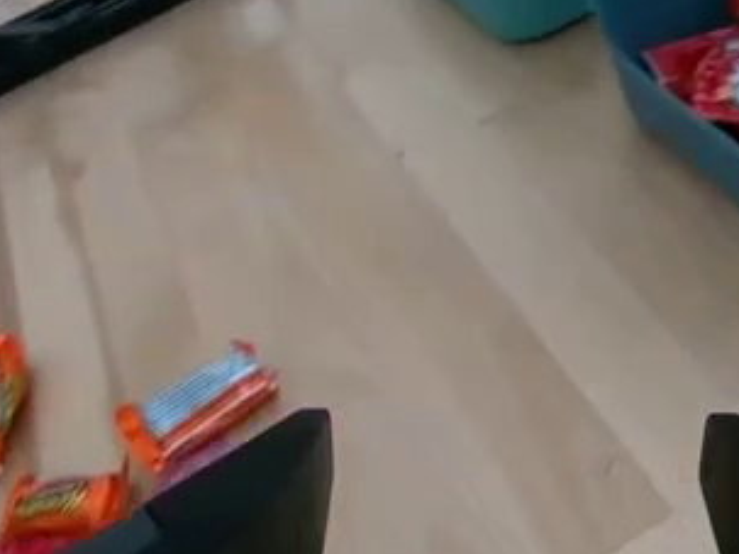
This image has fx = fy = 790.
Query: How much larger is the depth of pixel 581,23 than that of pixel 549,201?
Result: 84mm behind.
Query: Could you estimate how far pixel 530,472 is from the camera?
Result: It's about 309mm away.
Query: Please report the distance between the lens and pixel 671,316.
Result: Pixel 671,316 sits about 333mm away.
